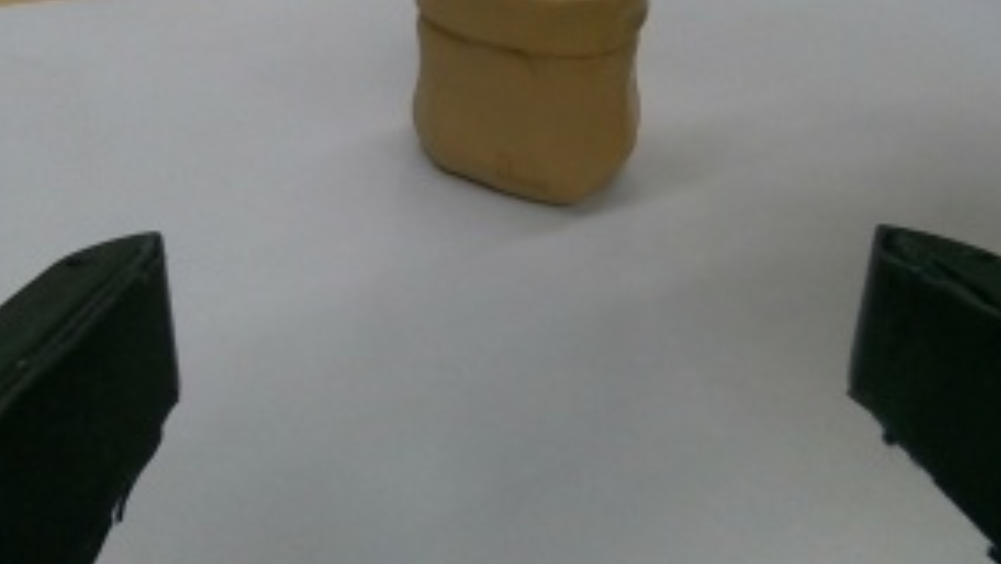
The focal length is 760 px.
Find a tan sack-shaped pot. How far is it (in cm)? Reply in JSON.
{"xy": [526, 85], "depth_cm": 24.4}
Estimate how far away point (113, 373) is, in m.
0.077
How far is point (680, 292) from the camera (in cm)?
24.2
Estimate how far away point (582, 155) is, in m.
0.260
